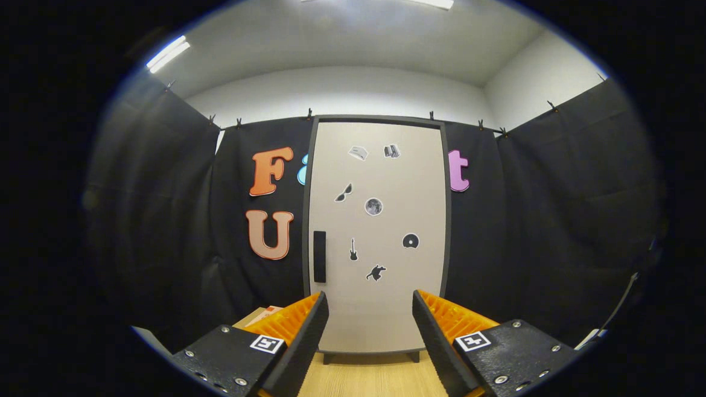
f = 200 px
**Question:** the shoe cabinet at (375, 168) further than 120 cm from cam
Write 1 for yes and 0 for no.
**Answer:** 0

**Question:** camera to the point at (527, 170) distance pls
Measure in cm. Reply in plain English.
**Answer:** The z-distance from the camera to the point at (527, 170) is 86.7 cm.

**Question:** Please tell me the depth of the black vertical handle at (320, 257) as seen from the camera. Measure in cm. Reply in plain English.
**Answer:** From the viewpoint of this photo, the black vertical handle at (320, 257) is 44.5 cm away.

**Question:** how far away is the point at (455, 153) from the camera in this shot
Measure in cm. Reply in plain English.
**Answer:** Relative to the camera, the point at (455, 153) sits at a depth of 110.2 cm.

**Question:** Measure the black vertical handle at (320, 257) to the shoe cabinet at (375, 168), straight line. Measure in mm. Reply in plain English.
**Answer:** The distance separating the black vertical handle at (320, 257) and the shoe cabinet at (375, 168) is roughly 286 mm.

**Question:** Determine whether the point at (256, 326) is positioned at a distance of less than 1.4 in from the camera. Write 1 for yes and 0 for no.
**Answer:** 0

